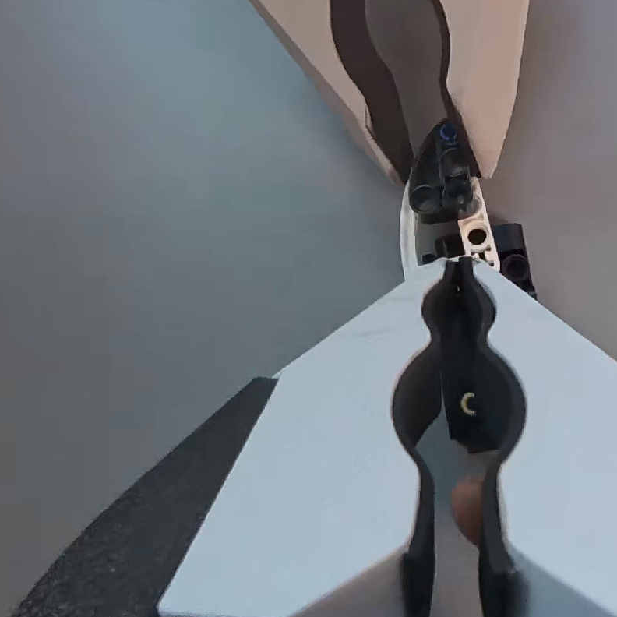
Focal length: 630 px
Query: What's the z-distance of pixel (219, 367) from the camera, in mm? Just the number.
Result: 184
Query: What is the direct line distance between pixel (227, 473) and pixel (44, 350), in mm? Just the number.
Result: 132
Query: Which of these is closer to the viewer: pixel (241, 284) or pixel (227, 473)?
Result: pixel (227, 473)
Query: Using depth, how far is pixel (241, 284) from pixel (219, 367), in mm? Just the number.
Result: 24
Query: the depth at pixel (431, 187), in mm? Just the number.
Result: 150
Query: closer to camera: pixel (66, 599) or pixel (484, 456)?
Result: pixel (66, 599)
